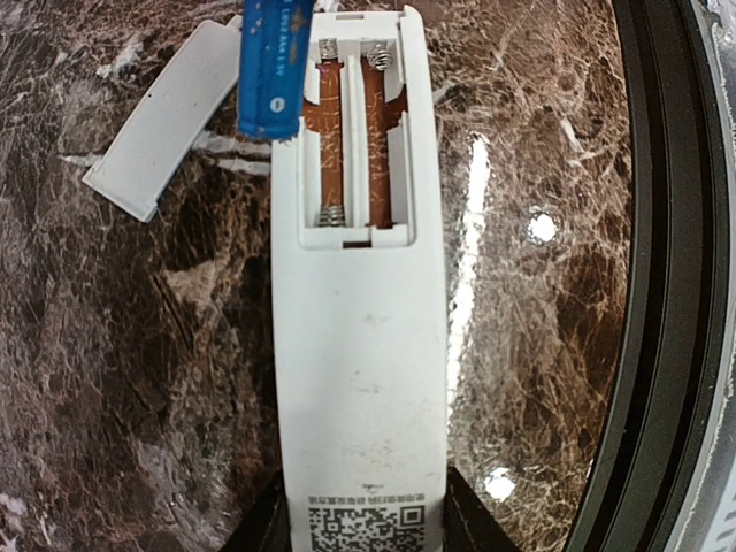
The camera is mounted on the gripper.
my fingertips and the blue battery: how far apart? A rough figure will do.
roughly 10cm
